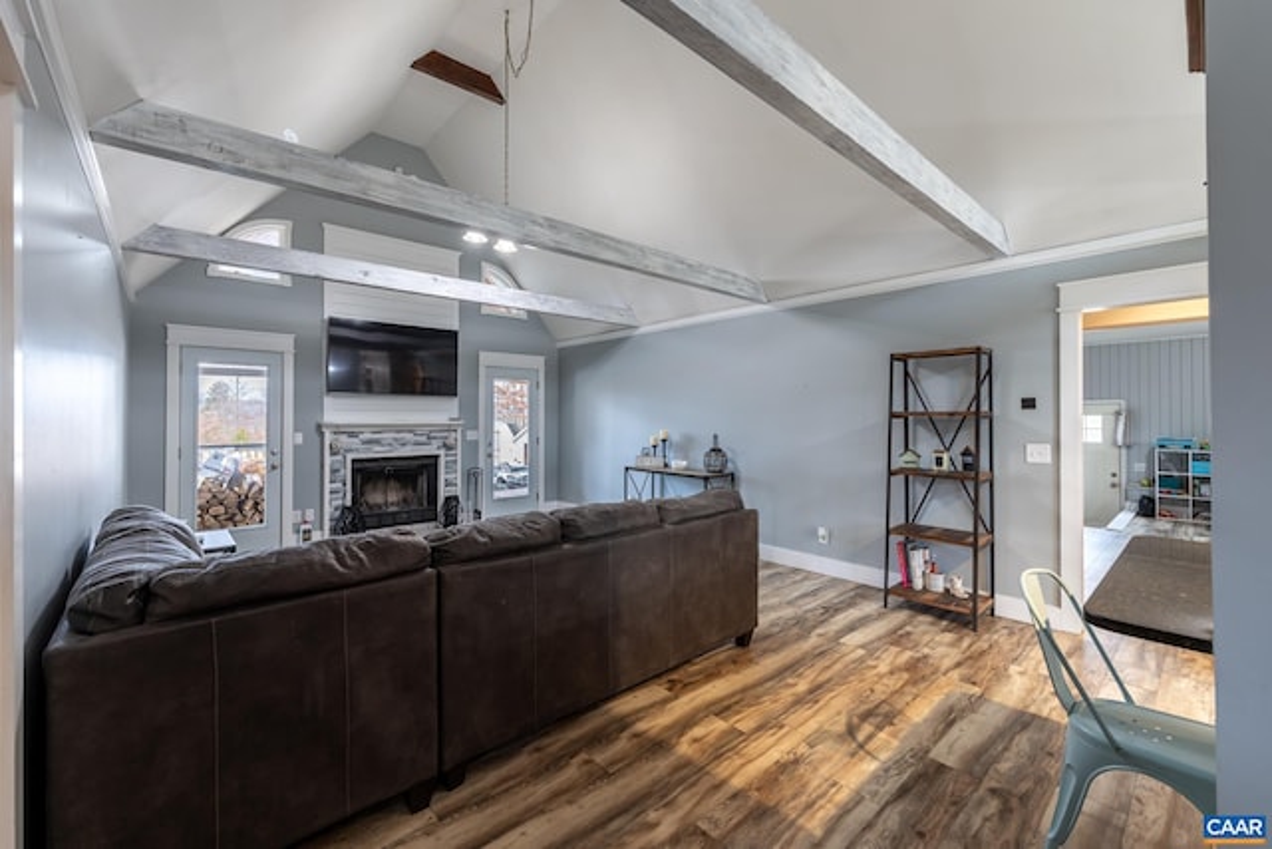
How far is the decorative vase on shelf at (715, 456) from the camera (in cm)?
536.7
